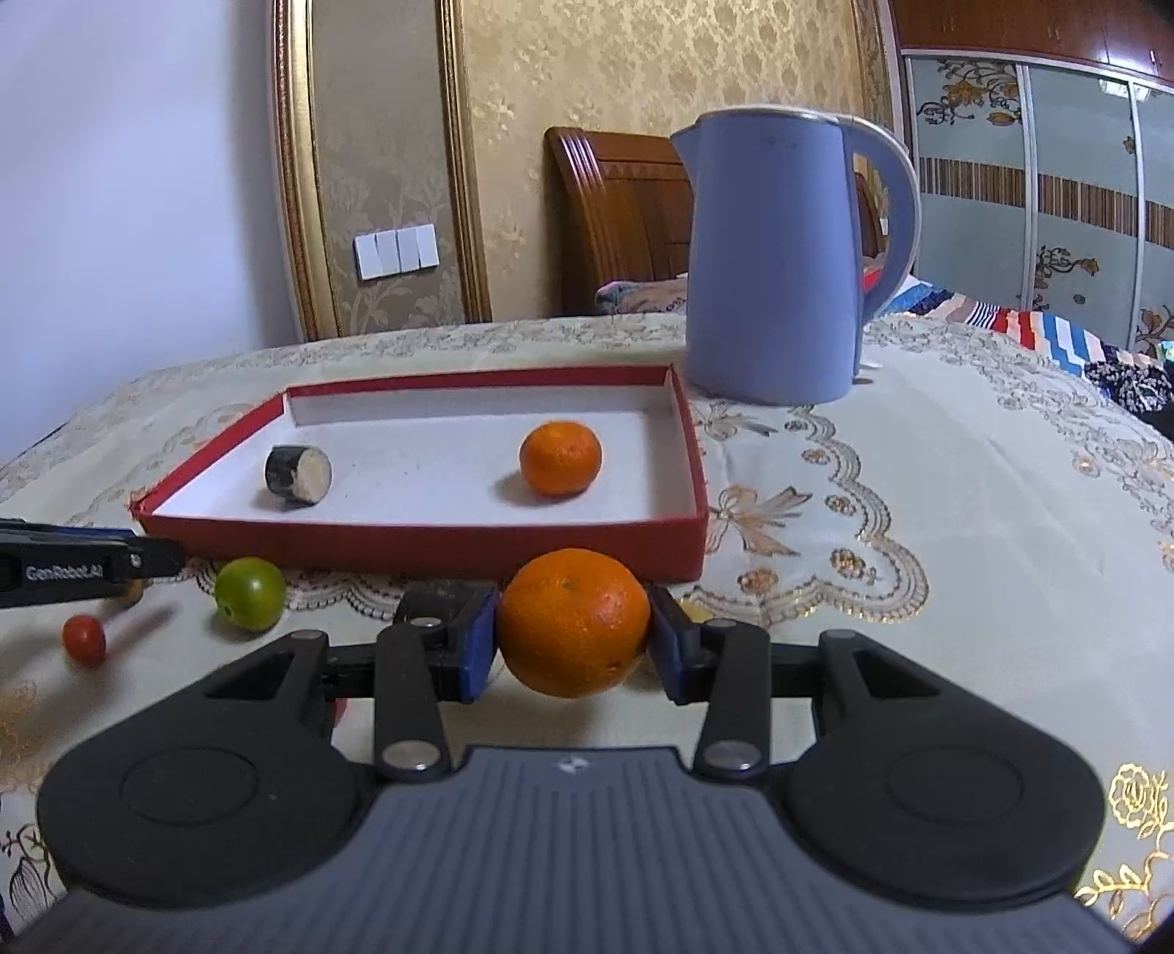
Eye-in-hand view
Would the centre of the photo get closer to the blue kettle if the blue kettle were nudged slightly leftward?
yes

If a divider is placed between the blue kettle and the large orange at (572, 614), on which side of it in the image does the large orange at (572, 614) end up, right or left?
left

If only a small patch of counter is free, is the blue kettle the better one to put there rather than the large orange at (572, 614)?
no

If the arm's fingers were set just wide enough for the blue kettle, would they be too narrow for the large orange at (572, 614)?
no

